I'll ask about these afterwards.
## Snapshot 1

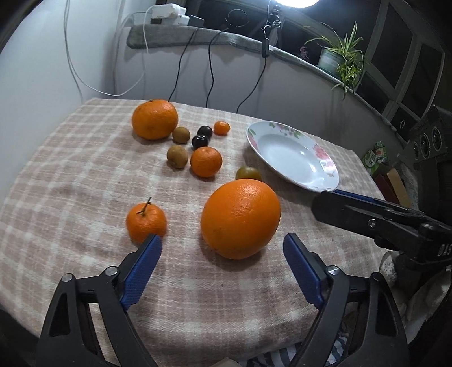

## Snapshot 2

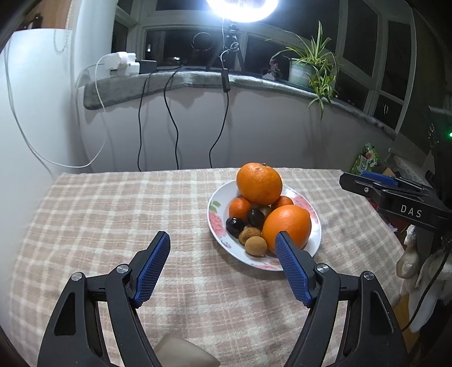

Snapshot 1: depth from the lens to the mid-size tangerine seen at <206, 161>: 7.9 in
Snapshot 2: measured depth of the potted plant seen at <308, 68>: 17.5 in
